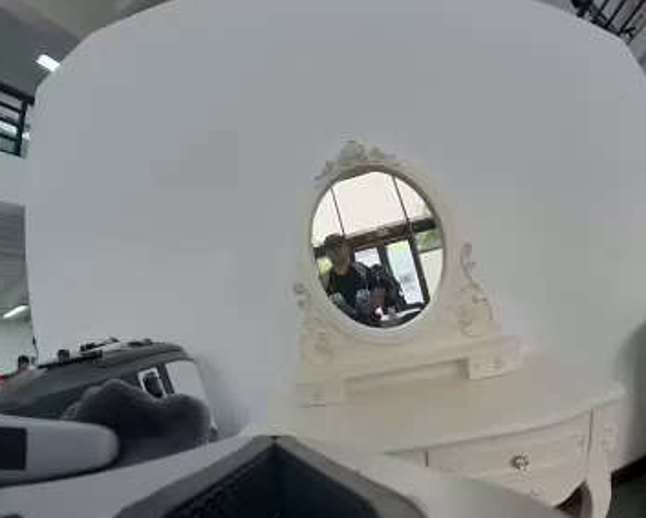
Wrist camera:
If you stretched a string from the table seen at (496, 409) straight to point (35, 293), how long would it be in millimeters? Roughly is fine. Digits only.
2394
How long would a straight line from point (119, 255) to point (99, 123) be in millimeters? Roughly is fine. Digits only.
853
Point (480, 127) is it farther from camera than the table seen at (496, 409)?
yes
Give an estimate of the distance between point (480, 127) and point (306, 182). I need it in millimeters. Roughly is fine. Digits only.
668
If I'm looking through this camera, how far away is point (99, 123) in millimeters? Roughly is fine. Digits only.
1241
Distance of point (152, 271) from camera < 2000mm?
yes
